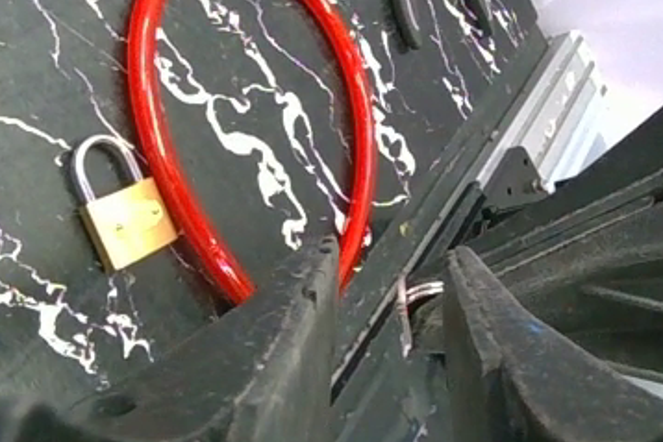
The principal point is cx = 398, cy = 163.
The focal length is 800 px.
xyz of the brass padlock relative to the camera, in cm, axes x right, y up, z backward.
(-11.8, -2.4, -34.9)

